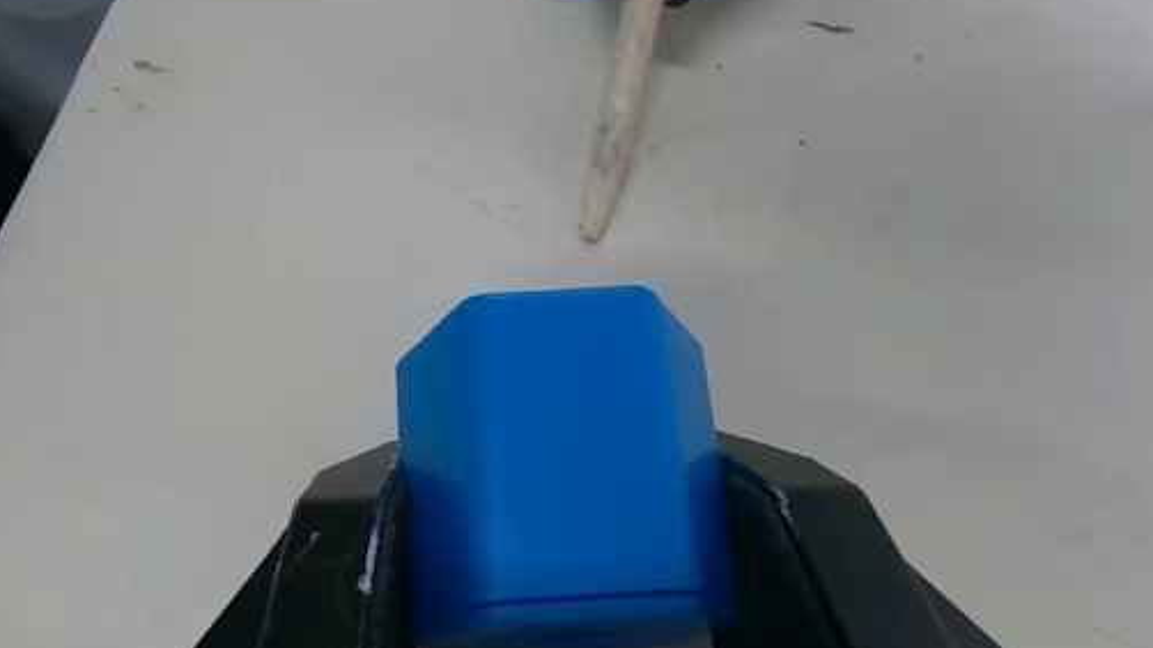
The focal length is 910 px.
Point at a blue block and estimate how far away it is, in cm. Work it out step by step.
Position in the image: (559, 465)
Opposite edges: (404, 481), (721, 459)
Apparent span = sqrt((721 - 404)^2 + (481 - 459)^2) = 318 px
Actual span ≈ 3.0 cm
Distance from the camera = focal length * actual span / apparent span = 910 * 3.0 / 318 = 8.6 cm
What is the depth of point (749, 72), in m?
0.121
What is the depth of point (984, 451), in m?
0.099
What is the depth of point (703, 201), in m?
0.114
